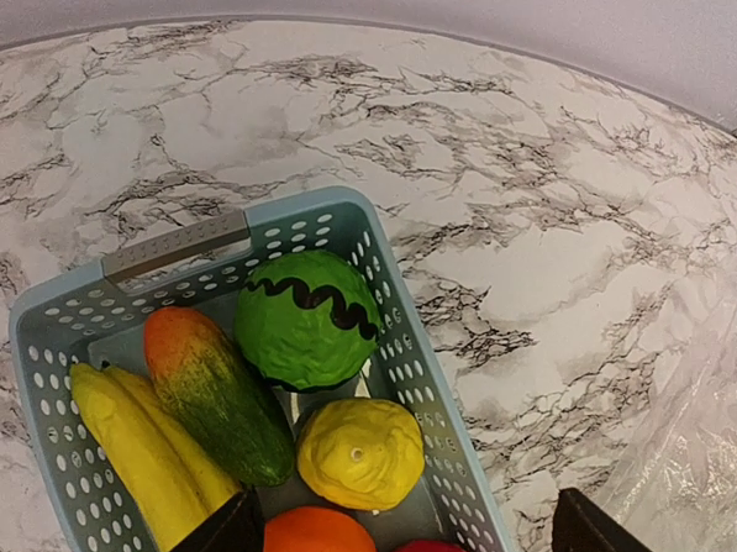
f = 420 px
To group a napkin with the basket seen at (78,316), which side of the photo, right or left, should it be placed on?
left
In a left-right flipped copy of this image, is the gripper to the right or left of the banana seen at (163,488)?
left
In photo terms, if a rope tied to the banana seen at (163,488) is pulled leftwards, does the banana seen at (163,488) move away from the centre or toward the centre?
away from the centre
